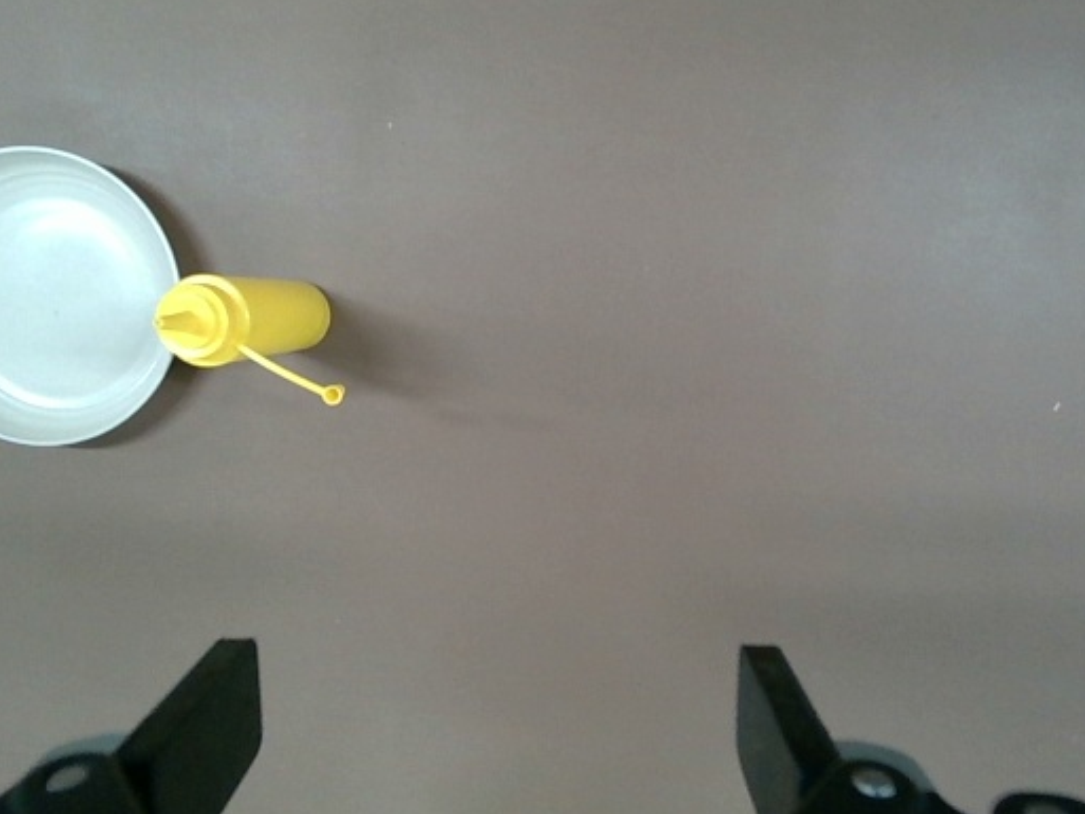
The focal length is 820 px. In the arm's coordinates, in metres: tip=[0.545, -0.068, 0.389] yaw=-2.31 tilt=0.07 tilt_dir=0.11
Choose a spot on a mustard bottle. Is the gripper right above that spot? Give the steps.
Mustard bottle: at (254, 320)
Going straight down, the gripper lands at: (567, 412)
Offset right in the image ≈ -0.161 m
Offset up in the image ≈ 0.065 m
Image right, in the arm's axes = (cos(yaw), sin(yaw)) = (cos(-2.31), sin(-2.31)) = (-0.674, -0.739)
Image up, in the arm's axes = (-sin(yaw), cos(yaw)) = (0.739, -0.674)
Move = offset right × image right + offset up × image up = -0.161 × (-0.674, -0.739) + 0.065 × (0.739, -0.674) = (0.157, 0.075) m
New position = tip + move = (0.545, -0.068) + (0.157, 0.075) = (0.702, 0.007) m
Length of the move = √(0.157² + 0.075²) = 0.174 m
Lined up (within 0.02 m)? 0.174 ≥ 0.02, so no
